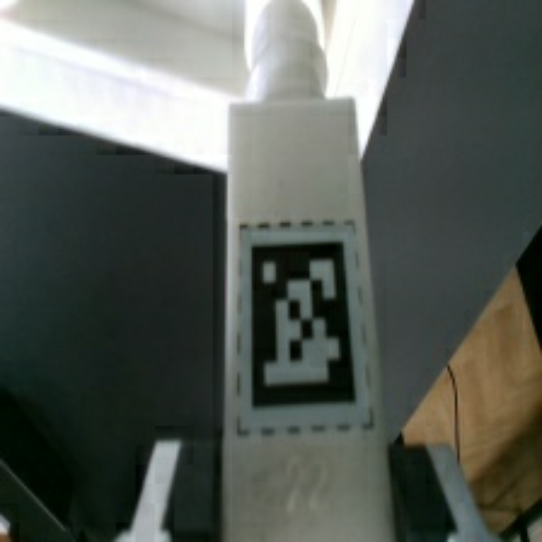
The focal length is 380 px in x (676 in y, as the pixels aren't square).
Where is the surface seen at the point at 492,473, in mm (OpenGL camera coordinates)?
(1288, -688, -2271)

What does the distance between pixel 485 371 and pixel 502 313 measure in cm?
26.0

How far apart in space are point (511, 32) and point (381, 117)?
0.067m

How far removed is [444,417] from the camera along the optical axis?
6.326 ft

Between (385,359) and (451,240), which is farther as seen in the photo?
(385,359)

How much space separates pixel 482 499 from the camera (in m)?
2.437

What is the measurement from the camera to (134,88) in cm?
16.9

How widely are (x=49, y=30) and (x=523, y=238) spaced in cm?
29.0

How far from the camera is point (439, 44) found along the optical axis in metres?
0.195

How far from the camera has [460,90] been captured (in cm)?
20.9

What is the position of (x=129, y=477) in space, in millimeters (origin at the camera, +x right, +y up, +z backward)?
(-164, -134, -433)

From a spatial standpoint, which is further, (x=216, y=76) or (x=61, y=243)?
(x=61, y=243)

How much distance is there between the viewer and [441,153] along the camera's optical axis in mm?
228

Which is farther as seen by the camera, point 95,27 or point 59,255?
point 59,255

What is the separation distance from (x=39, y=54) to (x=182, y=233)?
0.348 feet

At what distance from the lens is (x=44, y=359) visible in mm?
320

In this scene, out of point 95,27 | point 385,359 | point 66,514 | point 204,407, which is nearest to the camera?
point 95,27

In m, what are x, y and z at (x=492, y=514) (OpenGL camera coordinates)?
(1.449, -0.928, -2.553)

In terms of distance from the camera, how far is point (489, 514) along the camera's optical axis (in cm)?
255.3

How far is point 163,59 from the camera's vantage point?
17.2 centimetres

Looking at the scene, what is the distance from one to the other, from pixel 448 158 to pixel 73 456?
0.390 meters

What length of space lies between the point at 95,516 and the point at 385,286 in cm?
40.6

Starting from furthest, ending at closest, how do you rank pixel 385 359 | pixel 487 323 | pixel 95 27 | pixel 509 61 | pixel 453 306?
pixel 487 323 → pixel 385 359 → pixel 453 306 → pixel 509 61 → pixel 95 27
